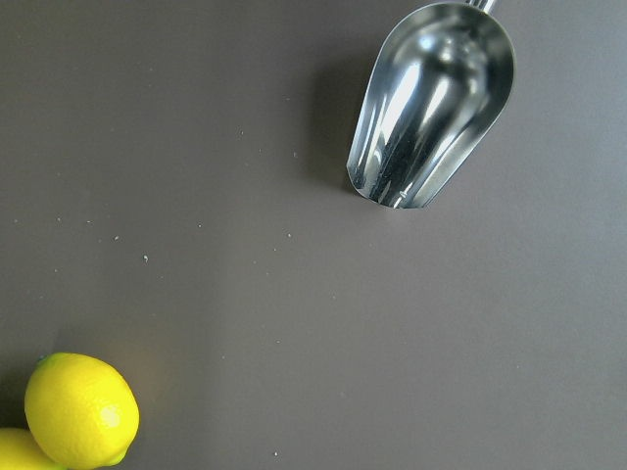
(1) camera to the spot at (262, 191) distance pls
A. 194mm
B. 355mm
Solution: B
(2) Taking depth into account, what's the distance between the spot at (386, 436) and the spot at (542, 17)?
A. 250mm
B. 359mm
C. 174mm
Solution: B
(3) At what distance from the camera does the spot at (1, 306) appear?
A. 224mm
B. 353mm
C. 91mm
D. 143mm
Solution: B
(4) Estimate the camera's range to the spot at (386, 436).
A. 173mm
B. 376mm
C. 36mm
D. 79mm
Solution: B
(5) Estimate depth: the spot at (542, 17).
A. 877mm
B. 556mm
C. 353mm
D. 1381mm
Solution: C
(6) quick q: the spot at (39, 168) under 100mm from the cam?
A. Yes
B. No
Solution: B
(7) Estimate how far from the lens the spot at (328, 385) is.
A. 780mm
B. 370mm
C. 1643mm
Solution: B
